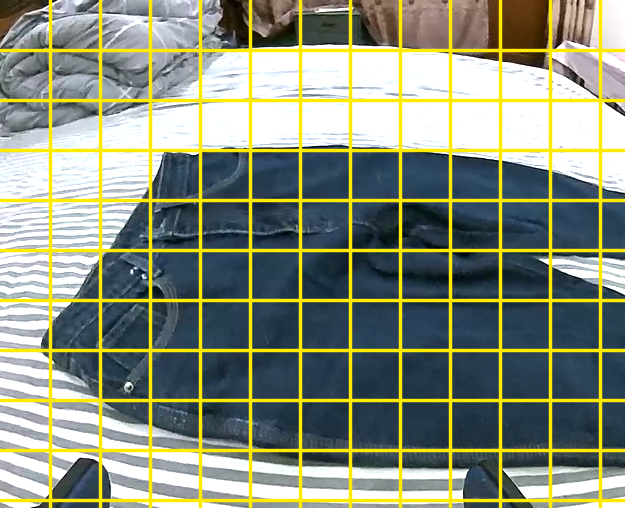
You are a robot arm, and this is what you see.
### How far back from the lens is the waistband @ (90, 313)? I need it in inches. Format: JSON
{"result_in": 13.7}

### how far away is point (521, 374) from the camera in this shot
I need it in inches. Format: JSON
{"result_in": 12.2}

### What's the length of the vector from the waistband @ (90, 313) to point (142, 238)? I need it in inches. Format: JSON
{"result_in": 4.7}

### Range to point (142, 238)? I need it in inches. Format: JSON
{"result_in": 17.4}

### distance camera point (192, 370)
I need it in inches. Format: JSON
{"result_in": 12.2}

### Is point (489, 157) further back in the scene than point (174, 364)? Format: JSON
{"result": true}

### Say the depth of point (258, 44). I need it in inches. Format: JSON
{"result_in": 125.7}

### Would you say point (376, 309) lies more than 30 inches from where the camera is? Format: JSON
{"result": false}

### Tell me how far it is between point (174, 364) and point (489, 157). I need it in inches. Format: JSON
{"result_in": 22.3}

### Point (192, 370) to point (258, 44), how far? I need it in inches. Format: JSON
{"result_in": 136.1}

